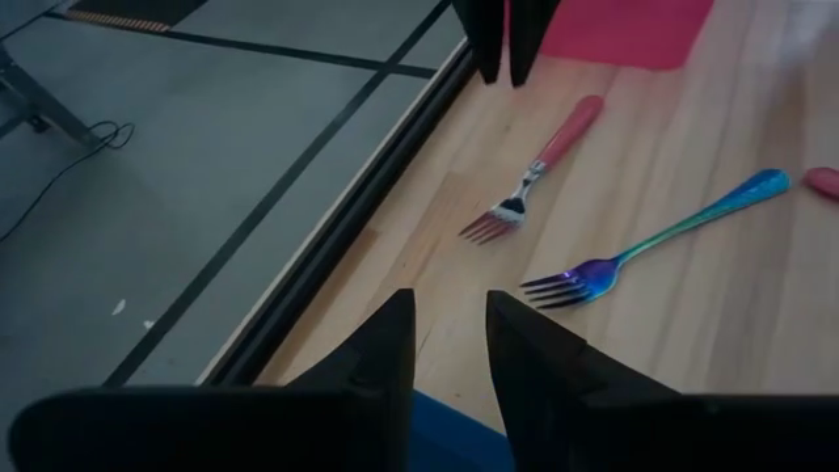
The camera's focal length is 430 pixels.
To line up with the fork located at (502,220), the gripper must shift right.
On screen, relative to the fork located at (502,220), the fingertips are lower.
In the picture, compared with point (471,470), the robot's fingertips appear higher.
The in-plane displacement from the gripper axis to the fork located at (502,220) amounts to 49 mm to the right and 40 mm down.
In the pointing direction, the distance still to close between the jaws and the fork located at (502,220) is 208 mm.
